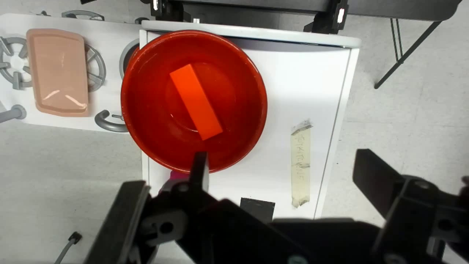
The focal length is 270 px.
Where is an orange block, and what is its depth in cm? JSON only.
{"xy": [188, 85], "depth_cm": 31.8}
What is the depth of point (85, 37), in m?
0.695
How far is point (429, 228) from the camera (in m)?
0.084
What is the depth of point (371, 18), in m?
1.048
